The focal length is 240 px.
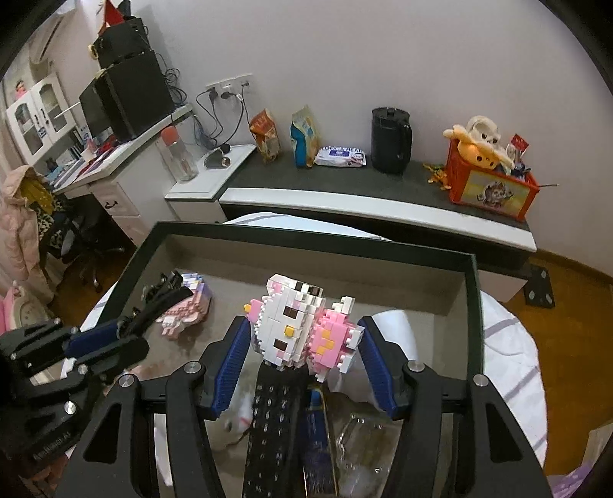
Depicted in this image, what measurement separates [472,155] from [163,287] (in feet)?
2.49

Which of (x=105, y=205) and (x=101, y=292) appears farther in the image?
(x=101, y=292)

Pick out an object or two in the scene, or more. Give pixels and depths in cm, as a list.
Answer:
- red toy crate (490,184): 54.6 cm
- black remote (274,429): 11.7 cm
- black jug (391,140): 66.7 cm
- low dark shelf (345,180): 79.4 cm
- white desk (115,180): 64.7 cm

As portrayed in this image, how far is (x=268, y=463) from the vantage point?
105mm

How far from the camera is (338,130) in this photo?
0.84m

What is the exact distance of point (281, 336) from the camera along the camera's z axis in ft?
0.33

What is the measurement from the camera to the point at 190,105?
87.6 centimetres

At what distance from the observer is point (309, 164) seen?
0.86m

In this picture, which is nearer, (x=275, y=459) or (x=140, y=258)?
(x=275, y=459)

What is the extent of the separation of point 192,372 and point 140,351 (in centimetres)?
7.4

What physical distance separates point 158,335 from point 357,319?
0.612 feet

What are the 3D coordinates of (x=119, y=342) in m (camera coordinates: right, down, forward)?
(-0.108, 0.048, 0.103)

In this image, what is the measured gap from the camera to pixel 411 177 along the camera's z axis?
2.516ft

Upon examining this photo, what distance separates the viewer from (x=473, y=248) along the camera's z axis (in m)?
0.62

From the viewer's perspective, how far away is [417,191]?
71.7cm

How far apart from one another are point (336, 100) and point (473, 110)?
0.53m

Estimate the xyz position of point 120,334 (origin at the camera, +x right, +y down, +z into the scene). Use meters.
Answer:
(-0.126, 0.049, 0.122)

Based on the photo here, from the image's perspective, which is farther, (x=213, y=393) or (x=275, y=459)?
(x=275, y=459)
